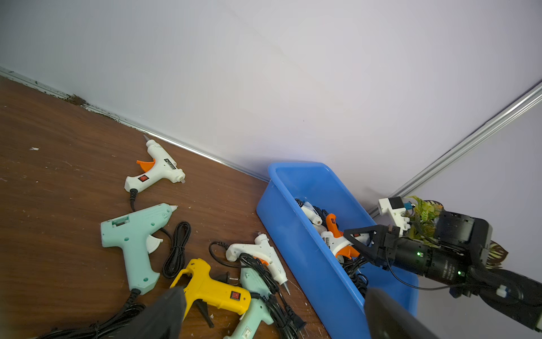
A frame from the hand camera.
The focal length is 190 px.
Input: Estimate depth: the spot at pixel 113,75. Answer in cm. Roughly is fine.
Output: Around 40 centimetres.
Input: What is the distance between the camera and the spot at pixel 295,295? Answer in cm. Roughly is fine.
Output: Approximately 40 centimetres.
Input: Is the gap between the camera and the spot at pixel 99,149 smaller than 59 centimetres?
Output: yes
